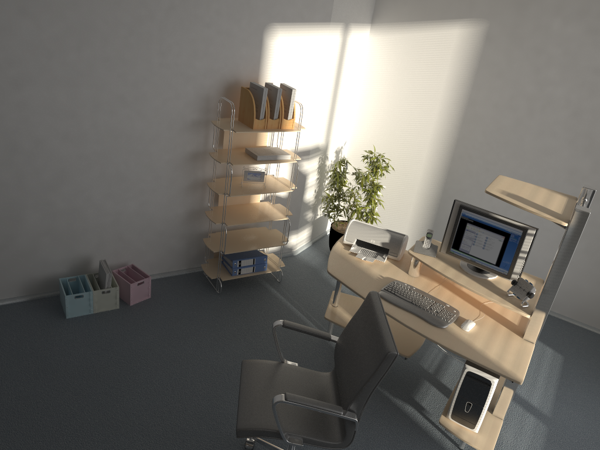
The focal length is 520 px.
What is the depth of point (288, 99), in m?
3.98
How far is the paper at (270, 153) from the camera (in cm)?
410.4
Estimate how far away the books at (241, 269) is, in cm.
446.1
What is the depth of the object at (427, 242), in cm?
348.2
